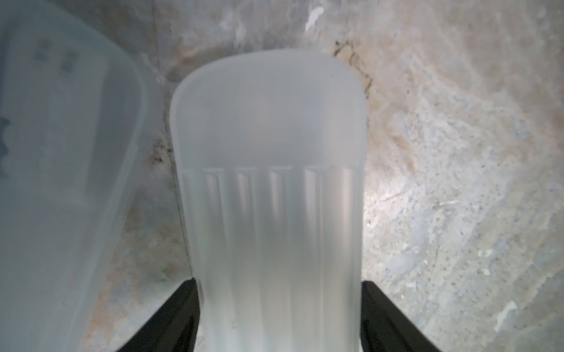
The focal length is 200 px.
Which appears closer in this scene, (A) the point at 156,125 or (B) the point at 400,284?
(A) the point at 156,125

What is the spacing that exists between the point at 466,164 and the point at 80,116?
0.194 m

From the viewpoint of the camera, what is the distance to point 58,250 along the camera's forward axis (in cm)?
10.2

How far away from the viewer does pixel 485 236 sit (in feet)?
0.383

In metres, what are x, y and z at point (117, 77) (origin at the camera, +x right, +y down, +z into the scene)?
(-0.071, -0.041, 0.087)

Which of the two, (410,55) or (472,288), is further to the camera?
(472,288)

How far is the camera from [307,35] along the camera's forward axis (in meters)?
0.094

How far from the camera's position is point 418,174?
109 mm

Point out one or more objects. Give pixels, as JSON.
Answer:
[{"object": "frosted pencil case", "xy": [268, 122]}]

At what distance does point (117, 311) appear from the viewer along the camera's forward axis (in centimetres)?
11.4

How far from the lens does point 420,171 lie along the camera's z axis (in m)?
0.109

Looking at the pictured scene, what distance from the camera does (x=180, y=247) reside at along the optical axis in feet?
0.356

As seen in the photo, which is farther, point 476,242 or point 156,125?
point 476,242

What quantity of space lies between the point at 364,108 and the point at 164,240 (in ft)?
0.401

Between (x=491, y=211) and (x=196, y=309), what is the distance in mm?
166

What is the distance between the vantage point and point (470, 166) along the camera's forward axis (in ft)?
0.357

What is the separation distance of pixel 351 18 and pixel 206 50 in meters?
0.069

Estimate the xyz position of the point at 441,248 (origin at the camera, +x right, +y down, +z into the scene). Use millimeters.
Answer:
(97, 40, 117)
